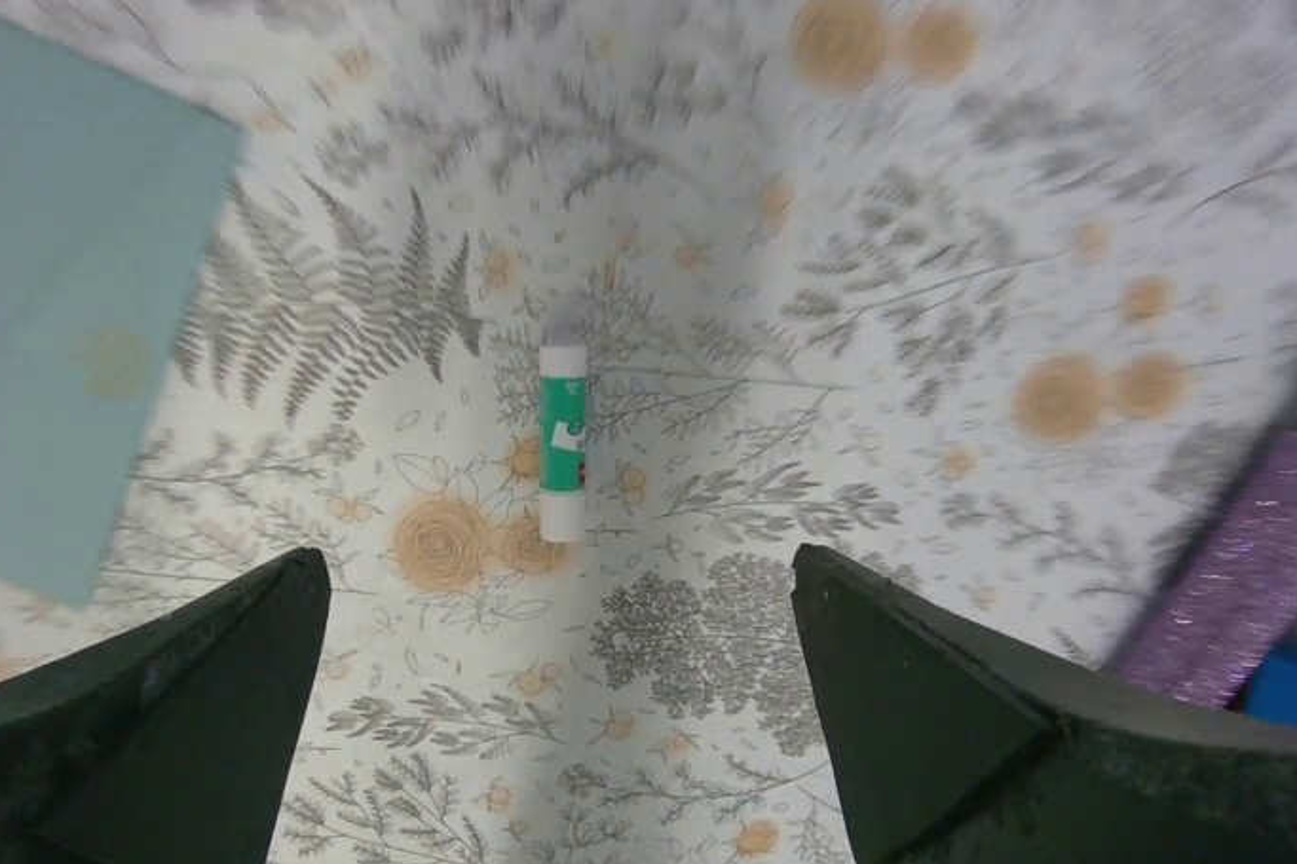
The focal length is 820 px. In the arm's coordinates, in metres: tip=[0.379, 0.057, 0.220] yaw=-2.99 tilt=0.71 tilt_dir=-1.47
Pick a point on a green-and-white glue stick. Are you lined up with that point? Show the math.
Green-and-white glue stick: pixel (563, 359)
Spot straight below the gripper: (543, 433)
Offset right in the picture ≈ 0.009 m
Offset up in the picture ≈ 0.030 m
Picture right, in the arm's axes = (cos(yaw), sin(yaw)) = (cos(-2.99), sin(-2.99)) = (-0.989, -0.151)
Picture up, in the arm's axes = (-sin(yaw), cos(yaw)) = (0.151, -0.989)
Move = offset right × picture right + offset up × picture up = 0.009 × (-0.989, -0.151) + 0.030 × (0.151, -0.989) = (-0.004, -0.031) m
Goal = tip + move = (0.379, 0.057) + (-0.004, -0.031) = (0.375, 0.026) m
Length of the move = √((-0.004)² + (-0.031)²) = 0.031 m
Lined up (within 0.02 m)? 0.031 ≥ 0.02, so no
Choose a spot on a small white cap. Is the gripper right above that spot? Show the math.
Small white cap: pixel (563, 507)
Spot straight below the gripper: (543, 433)
Offset right in the picture ≈ 0.008 m
Offset up in the picture ≈ -0.032 m
Picture right, in the arm's axes = (cos(yaw), sin(yaw)) = (cos(-2.99), sin(-2.99)) = (-0.989, -0.151)
Picture up, in the arm's axes = (-sin(yaw), cos(yaw)) = (0.151, -0.989)
Move = offset right × picture right + offset up × picture up = 0.008 × (-0.989, -0.151) + (-0.032) × (0.151, -0.989) = (-0.013, 0.030) m
Goal = tip + move = (0.379, 0.057) + (-0.013, 0.030) = (0.366, 0.087) m
Length of the move = √((-0.013)² + 0.030²) = 0.033 m
Lined up (within 0.02 m)? 0.033 ≥ 0.02, so no
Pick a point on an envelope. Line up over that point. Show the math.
Envelope: pixel (82, 171)
Spot straight below the gripper: (543, 433)
Offset right in the picture ≈ -0.183 m
Offset up in the picture ≈ 0.106 m
Picture right, in the arm's axes = (cos(yaw), sin(yaw)) = (cos(-2.99), sin(-2.99)) = (-0.989, -0.151)
Picture up, in the arm's axes = (-sin(yaw), cos(yaw)) = (0.151, -0.989)
Move = offset right × picture right + offset up × picture up = -0.183 × (-0.989, -0.151) + 0.106 × (0.151, -0.989) = (0.197, -0.077) m
Goal = tip + move = (0.379, 0.057) + (0.197, -0.077) = (0.576, -0.020) m
Length of the move = √(0.197² + (-0.077)²) = 0.212 m
Already lined up (within 0.02 m)? 0.212 ≥ 0.02, so no
